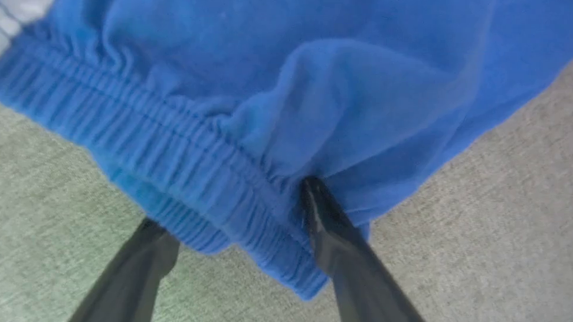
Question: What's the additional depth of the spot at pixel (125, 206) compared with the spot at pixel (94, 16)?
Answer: About 2.3 cm further away.

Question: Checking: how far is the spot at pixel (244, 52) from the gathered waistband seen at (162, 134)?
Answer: Estimated: 3.5 cm.

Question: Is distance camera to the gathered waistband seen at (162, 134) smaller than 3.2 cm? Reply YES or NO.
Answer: NO

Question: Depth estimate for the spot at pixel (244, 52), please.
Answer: Roughly 8.6 cm.

